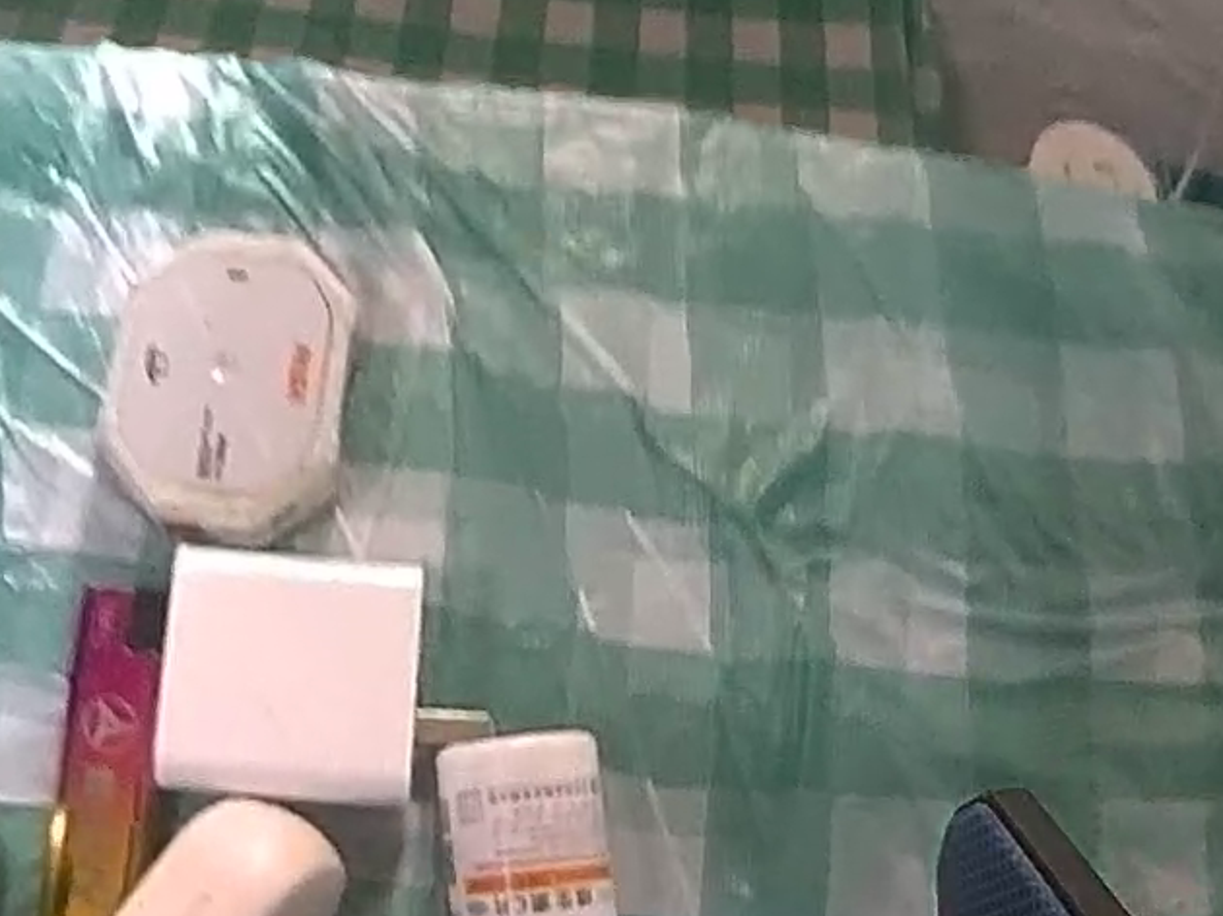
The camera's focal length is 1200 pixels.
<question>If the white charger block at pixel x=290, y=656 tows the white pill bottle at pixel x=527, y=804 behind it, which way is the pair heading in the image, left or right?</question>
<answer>left</answer>
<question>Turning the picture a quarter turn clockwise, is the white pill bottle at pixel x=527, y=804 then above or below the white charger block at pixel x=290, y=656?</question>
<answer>below</answer>
